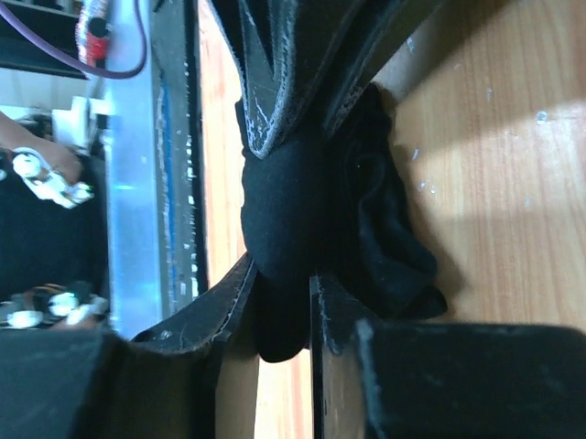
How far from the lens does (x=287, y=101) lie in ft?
0.334

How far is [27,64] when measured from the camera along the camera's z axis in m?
2.944

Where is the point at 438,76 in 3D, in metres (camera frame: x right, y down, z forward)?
(0.045, -0.044, 0.119)

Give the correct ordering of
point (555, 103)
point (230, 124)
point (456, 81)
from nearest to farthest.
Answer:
point (555, 103) < point (456, 81) < point (230, 124)

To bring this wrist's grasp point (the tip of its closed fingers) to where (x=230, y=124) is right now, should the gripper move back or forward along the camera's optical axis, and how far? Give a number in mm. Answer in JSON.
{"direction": "forward", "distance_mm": 113}

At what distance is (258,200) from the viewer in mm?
121

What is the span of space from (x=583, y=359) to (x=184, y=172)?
1.159 ft

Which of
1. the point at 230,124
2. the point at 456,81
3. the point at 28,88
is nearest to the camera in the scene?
the point at 456,81

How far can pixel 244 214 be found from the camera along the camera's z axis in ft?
0.415

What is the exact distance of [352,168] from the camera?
0.131m

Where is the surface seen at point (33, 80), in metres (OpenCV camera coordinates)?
(-2.205, -1.179, 3.350)

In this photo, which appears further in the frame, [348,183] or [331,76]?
[348,183]

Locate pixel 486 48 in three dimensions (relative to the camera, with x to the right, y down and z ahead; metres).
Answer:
(0.053, -0.047, 0.105)

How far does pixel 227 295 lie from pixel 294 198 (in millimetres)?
35

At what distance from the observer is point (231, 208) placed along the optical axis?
26.4cm

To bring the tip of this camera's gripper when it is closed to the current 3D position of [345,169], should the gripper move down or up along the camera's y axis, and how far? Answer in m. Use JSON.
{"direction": "up", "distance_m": 0.034}

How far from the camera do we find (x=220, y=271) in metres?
0.284

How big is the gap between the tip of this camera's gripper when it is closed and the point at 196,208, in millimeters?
212

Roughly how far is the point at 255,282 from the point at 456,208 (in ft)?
0.208

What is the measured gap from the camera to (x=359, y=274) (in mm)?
126

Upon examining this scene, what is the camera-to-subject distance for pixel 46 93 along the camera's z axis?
11.295ft

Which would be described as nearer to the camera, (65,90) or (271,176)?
(271,176)

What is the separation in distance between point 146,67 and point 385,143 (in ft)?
1.381

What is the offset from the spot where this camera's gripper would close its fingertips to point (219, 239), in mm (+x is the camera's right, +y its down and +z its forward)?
(-50, -3, 136)

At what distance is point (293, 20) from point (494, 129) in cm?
6.2

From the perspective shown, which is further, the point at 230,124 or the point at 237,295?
the point at 230,124
